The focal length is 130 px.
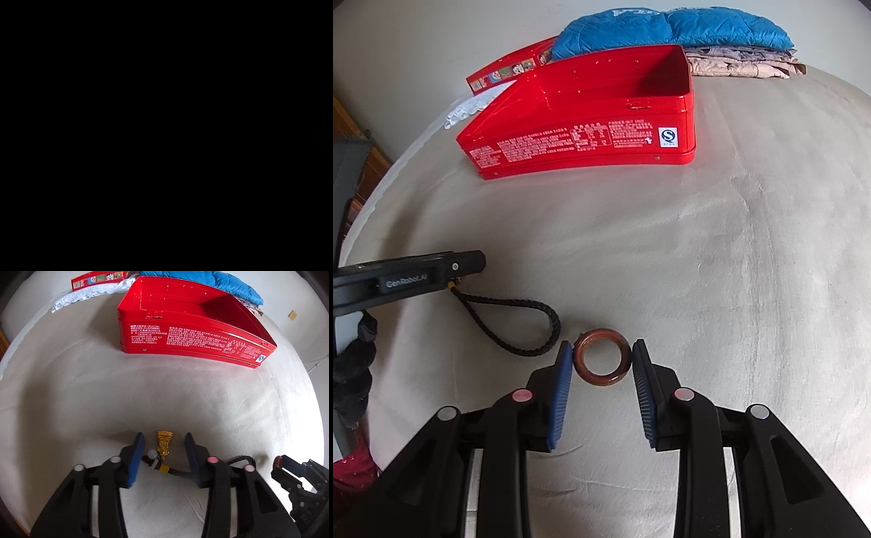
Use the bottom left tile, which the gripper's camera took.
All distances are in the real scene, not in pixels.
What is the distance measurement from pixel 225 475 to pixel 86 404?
0.482ft

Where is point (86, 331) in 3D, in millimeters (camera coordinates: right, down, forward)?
(-142, -135, 167)

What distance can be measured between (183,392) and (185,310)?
224 mm

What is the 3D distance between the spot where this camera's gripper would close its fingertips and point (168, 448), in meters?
0.013

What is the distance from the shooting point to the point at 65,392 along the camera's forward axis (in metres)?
0.125

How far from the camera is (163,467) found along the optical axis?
109 mm

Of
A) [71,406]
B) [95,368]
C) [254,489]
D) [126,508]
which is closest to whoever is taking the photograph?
[254,489]

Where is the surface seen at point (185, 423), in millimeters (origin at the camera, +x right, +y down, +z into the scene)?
(21, 18, 133)

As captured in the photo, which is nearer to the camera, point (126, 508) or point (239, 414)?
point (126, 508)

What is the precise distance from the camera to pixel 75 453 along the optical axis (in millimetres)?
104

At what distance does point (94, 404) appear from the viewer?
0.414 ft

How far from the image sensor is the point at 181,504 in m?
0.101

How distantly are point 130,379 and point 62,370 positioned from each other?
112 mm

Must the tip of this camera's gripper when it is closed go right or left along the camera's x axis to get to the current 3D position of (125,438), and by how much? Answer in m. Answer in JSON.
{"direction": "left", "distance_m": 0.040}

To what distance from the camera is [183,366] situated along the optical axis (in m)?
0.161

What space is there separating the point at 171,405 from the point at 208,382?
0.203 feet

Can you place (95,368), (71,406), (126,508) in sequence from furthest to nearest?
1. (95,368)
2. (71,406)
3. (126,508)

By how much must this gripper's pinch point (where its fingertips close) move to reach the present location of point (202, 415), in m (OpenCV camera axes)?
(0.042, -0.025, 0.009)

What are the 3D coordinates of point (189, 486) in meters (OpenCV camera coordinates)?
(0.025, 0.082, 0.110)

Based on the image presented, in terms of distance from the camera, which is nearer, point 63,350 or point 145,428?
point 145,428

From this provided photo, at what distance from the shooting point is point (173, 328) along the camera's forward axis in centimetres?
12.4

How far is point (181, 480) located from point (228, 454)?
6.2cm

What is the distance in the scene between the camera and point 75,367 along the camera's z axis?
13.9cm

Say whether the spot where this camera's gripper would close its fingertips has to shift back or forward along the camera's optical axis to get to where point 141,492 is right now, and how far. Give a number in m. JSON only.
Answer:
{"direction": "back", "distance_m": 0.029}

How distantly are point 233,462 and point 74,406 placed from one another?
198 mm

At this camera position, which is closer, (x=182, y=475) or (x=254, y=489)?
(x=254, y=489)

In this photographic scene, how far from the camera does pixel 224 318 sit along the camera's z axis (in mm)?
244
